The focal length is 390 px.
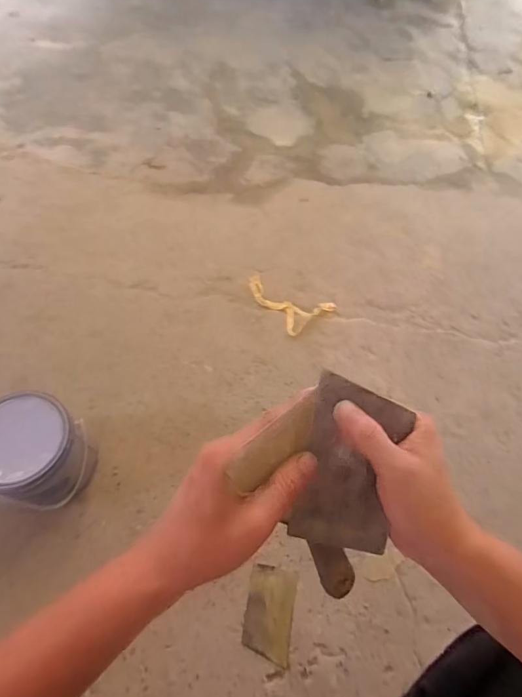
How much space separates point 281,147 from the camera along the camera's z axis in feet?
4.093

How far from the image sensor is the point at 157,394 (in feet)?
2.623

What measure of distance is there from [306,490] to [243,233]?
84.2 cm

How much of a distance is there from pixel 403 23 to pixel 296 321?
4.863 feet

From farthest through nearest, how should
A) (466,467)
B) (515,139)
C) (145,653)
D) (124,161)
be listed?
(515,139) → (124,161) → (466,467) → (145,653)

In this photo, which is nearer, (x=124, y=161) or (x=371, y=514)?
(x=371, y=514)

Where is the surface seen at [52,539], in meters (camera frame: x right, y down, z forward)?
(-0.360, 0.327, 0.674)

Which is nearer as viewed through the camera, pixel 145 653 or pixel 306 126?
pixel 145 653

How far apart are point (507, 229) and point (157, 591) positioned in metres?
1.199

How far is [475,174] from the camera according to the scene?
1215mm

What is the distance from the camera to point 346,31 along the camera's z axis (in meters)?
1.603

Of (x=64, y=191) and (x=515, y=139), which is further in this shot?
(x=515, y=139)

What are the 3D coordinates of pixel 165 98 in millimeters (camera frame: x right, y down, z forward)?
(-329, -854, 1339)

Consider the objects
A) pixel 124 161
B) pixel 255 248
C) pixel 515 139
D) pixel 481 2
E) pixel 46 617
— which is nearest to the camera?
pixel 46 617

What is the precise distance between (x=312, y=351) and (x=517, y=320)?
517mm

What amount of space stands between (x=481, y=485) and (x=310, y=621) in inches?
15.67

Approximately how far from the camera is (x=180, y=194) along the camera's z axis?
1.112 metres

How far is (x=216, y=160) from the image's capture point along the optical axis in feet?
3.940

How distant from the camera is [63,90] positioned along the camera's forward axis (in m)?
1.318

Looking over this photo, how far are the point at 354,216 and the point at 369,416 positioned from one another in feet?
2.930

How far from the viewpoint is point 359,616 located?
650mm

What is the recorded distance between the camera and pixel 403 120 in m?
1.355

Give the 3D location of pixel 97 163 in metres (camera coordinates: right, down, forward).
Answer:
(-0.481, -0.544, 1.150)
